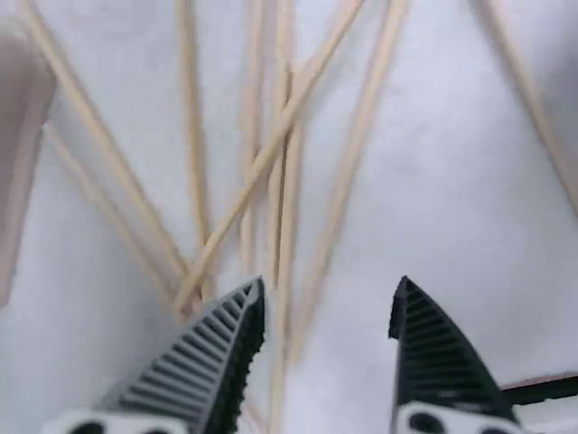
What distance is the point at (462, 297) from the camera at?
19.1 cm

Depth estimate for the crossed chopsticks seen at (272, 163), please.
17.2 cm

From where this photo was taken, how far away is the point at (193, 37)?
15.5 cm

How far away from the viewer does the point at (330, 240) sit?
18.4 cm

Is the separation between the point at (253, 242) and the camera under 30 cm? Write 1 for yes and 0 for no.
1

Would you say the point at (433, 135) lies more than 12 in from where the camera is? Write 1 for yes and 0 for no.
0

